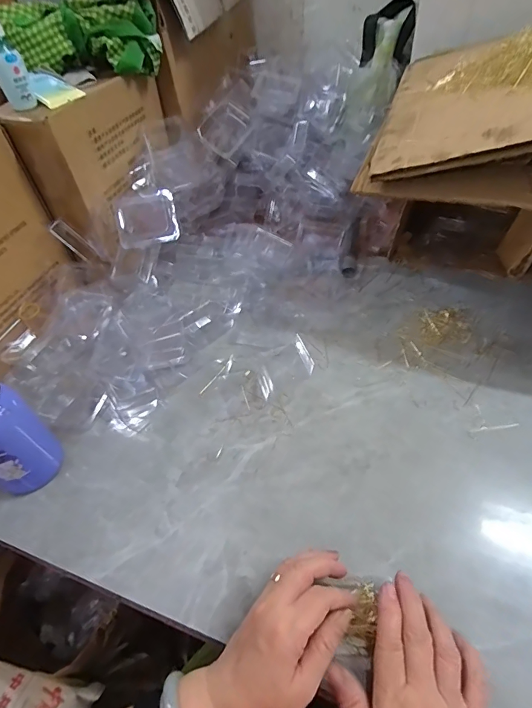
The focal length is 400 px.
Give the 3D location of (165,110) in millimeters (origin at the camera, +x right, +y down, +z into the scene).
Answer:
(-181, -438, 717)

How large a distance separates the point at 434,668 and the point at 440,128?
536 millimetres

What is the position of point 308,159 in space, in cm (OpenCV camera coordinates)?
(7.0, -32.5, 67.3)

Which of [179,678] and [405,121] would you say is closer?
[179,678]

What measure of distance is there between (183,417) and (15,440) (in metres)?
0.18

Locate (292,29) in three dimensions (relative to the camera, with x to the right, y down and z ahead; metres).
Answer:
(0.058, -0.708, 0.879)

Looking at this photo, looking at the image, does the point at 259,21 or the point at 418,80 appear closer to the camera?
the point at 418,80

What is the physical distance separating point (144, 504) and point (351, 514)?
222 mm

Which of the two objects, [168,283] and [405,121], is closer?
[405,121]

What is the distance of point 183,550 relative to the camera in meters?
0.39

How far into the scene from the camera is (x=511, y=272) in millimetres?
641

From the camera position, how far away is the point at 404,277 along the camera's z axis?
66.4 centimetres

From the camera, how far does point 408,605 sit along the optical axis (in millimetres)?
315

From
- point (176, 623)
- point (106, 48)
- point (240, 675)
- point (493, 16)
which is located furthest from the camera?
point (493, 16)

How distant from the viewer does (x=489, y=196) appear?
18.00 inches

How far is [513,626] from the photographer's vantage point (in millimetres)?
332

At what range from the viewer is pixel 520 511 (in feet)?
1.28

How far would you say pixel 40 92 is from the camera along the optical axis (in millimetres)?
545

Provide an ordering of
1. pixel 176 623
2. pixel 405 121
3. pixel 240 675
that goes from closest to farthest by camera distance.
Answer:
1. pixel 240 675
2. pixel 176 623
3. pixel 405 121

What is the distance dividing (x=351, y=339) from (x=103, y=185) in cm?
45.1

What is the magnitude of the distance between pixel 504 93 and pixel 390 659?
0.60m

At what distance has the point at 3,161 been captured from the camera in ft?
1.70

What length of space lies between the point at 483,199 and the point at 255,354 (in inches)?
13.18
